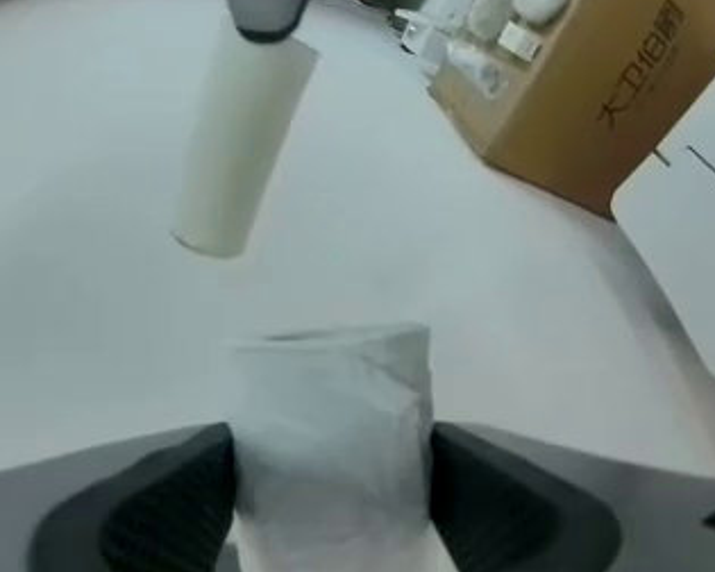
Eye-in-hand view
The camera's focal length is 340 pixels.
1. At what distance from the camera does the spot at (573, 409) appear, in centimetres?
The camera is separated from the spot at (573, 409) by 36.0cm.
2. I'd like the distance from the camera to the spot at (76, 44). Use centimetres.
The distance from the camera to the spot at (76, 44) is 54.6cm.
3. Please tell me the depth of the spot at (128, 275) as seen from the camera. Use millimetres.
The z-distance from the camera to the spot at (128, 275) is 267mm.
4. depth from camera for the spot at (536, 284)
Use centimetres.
The camera sees the spot at (536, 284) at a depth of 50.2cm.
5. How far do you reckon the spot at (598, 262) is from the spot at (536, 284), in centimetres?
The distance of the spot at (598, 262) from the spot at (536, 284) is about 28.4cm.
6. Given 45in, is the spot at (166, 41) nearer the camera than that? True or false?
true
